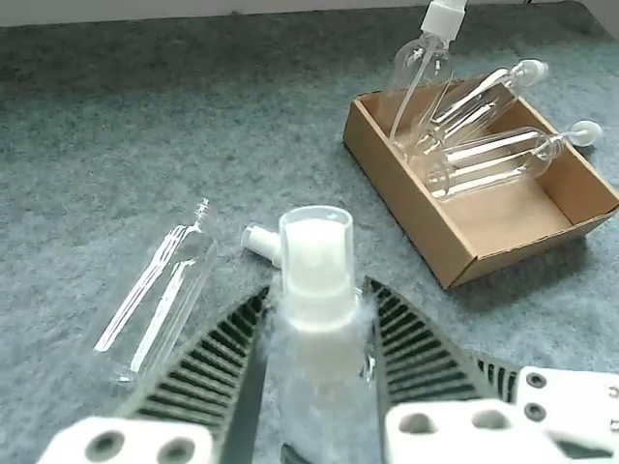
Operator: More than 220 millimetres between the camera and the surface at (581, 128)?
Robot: yes
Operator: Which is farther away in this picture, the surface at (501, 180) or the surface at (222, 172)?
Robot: the surface at (501, 180)
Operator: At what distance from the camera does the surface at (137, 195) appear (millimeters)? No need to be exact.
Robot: 285 millimetres
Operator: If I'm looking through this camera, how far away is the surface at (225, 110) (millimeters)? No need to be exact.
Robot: 344 millimetres
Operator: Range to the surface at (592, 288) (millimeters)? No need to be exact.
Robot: 315 millimetres
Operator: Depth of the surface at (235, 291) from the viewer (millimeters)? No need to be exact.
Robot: 260 millimetres
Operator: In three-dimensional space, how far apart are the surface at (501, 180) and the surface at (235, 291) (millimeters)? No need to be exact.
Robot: 235 millimetres
